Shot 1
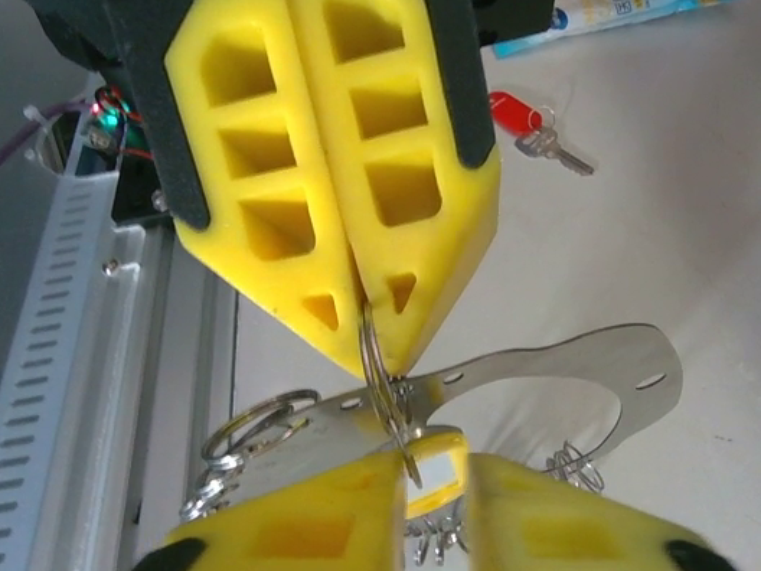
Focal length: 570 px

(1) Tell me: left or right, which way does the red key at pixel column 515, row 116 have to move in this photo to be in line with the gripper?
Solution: Left.
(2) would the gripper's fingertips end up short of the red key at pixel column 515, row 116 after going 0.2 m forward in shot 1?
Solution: Yes.
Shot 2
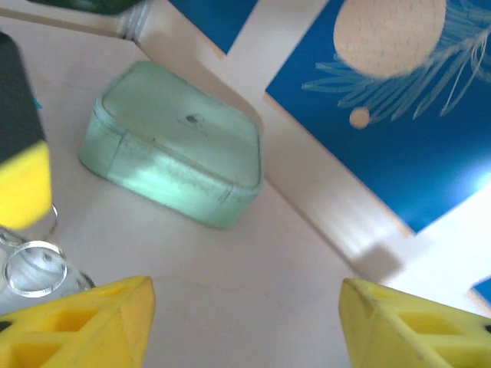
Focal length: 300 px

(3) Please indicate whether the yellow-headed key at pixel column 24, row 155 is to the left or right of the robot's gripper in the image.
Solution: Left.
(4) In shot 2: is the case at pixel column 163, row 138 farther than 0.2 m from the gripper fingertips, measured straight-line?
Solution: Yes.
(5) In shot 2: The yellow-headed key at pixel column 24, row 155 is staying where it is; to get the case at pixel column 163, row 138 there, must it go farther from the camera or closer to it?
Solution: Closer.
